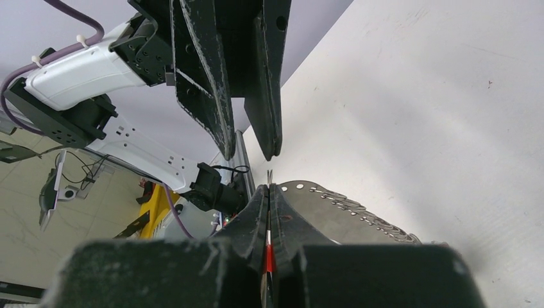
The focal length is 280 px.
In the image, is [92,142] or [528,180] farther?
[92,142]

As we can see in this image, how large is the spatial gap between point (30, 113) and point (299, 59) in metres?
0.631

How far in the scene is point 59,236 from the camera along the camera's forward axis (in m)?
2.439

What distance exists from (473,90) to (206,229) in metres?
0.640

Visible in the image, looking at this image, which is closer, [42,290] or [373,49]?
[373,49]

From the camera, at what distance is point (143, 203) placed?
3.254 metres

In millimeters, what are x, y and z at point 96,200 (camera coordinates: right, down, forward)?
(-1856, 466, 2900)

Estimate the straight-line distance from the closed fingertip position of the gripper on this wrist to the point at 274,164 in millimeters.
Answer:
483

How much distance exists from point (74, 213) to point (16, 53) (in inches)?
99.54

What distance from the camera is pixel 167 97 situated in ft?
2.575

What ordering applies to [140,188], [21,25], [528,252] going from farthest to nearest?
1. [140,188]
2. [21,25]
3. [528,252]

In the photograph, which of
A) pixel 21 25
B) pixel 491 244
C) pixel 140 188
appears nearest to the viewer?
pixel 491 244

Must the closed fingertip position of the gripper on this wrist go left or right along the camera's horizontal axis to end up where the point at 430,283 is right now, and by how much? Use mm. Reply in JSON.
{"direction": "right", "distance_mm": 18}

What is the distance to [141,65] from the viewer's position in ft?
0.971

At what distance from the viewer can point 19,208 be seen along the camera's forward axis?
7.751 feet

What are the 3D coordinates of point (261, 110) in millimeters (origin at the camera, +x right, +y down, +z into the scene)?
(-7, -28, 169)

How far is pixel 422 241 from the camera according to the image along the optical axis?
0.311m

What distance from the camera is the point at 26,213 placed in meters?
2.369

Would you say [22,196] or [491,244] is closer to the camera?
[491,244]

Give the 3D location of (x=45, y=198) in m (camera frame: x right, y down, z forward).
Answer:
(-0.611, 0.114, 0.738)

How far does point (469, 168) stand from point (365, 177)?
13.6 cm

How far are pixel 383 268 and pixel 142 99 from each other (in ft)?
2.802

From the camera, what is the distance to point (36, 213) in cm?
242.1

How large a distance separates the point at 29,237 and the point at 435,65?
9.992 feet

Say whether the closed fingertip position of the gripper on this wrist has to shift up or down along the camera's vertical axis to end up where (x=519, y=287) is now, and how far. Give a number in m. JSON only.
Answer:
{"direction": "down", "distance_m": 0.094}

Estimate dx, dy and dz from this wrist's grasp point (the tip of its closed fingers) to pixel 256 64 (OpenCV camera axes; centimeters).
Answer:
(-0.9, -7.5, 2.2)

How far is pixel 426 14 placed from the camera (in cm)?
47.6
